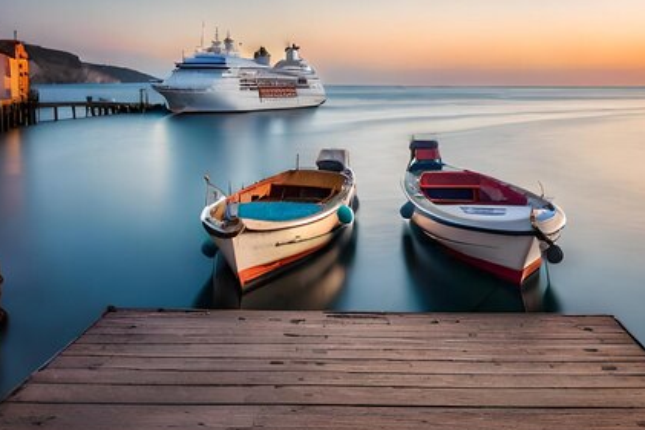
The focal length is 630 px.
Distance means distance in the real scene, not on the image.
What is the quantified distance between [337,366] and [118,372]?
1.58 metres

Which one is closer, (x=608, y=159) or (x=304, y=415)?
(x=304, y=415)

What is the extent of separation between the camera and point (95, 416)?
12.5 ft

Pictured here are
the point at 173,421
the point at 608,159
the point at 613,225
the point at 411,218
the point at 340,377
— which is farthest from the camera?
the point at 608,159

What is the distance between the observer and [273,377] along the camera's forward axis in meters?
4.43

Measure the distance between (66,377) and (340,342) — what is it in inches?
84.0

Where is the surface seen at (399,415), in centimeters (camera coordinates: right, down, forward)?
(47, 123, 386)

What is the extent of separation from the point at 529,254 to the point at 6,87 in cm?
4658

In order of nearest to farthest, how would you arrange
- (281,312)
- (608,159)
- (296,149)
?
(281,312) < (608,159) < (296,149)

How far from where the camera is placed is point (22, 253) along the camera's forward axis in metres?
13.0

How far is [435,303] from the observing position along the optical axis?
9.91 meters

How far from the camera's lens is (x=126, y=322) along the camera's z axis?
5720 mm

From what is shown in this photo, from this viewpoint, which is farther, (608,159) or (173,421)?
(608,159)

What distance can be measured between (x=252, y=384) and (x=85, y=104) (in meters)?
60.0

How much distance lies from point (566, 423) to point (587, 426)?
0.39 ft

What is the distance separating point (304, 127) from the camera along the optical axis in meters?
52.3

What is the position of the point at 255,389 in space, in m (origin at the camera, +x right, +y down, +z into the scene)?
(-0.45, 1.17, 4.21)

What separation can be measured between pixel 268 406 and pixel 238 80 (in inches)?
2536

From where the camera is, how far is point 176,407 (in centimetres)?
393

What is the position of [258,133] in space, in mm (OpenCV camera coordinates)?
(-4693, -5933, 45504)

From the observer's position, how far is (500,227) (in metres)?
9.57

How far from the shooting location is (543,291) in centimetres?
1037
